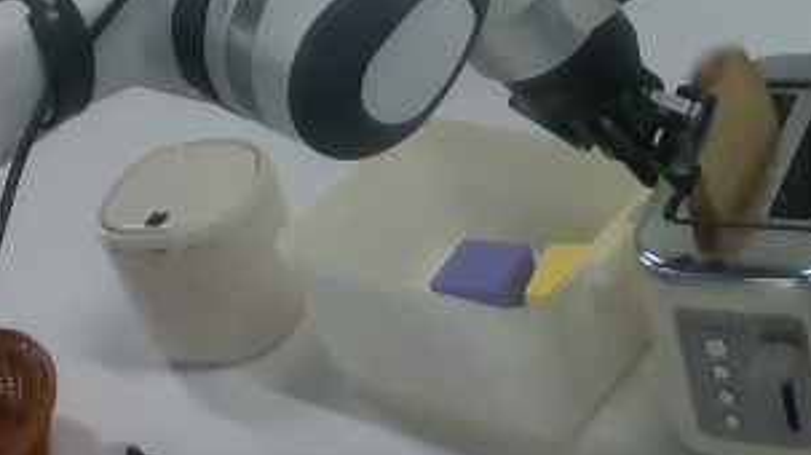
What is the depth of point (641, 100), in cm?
87.3
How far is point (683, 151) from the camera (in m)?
0.902
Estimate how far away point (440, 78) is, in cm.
73.6
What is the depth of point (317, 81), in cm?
70.5
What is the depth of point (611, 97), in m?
0.860
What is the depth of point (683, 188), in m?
0.964
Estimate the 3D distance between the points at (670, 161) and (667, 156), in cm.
0.4
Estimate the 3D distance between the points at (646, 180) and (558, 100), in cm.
14.9
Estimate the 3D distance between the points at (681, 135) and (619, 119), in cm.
3.6
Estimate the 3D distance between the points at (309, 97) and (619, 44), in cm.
20.6
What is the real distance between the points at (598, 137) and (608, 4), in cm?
13.8
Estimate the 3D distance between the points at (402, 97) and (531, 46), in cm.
10.1
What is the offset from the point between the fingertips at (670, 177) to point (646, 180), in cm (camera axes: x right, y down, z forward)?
-1.5, 0.2, -0.2
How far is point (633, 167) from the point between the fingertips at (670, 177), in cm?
2.9
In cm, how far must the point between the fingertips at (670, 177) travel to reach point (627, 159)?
3.7
